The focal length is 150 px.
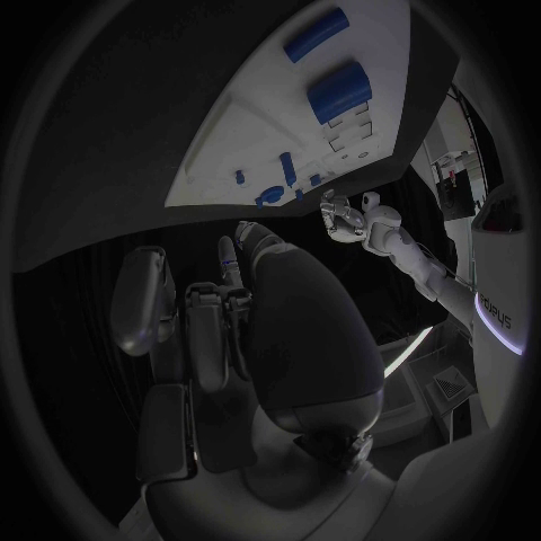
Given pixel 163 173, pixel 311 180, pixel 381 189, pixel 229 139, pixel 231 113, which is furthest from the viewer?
pixel 381 189

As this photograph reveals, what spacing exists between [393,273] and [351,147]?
109.5 cm

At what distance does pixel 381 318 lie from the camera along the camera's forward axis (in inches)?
38.73

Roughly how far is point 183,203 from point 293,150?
22.1cm

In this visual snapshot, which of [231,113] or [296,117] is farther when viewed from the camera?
[296,117]

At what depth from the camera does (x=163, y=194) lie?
215 mm

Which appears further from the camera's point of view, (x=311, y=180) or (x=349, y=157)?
(x=311, y=180)

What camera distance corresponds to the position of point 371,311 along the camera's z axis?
0.979 meters

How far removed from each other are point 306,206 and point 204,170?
560 millimetres

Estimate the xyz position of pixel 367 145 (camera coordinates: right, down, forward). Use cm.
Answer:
(19.5, -19.2, 21.5)

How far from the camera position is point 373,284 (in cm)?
93.7

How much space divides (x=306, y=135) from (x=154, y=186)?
23.9 cm

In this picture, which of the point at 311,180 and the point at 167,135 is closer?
the point at 167,135

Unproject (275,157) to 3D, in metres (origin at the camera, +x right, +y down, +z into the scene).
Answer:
(0.013, -0.135, 0.202)

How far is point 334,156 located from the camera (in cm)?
24.3

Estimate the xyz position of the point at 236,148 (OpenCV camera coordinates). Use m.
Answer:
(-0.037, -0.118, 0.159)

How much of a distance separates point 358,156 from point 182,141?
32.5 cm

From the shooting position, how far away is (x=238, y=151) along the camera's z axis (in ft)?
0.546

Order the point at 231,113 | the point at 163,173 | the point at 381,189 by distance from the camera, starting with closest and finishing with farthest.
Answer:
the point at 231,113, the point at 163,173, the point at 381,189

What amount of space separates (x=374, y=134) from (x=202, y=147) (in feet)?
0.907

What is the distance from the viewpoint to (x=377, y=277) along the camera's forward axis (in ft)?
3.041

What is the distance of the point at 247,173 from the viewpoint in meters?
0.223

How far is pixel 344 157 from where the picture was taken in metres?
0.248
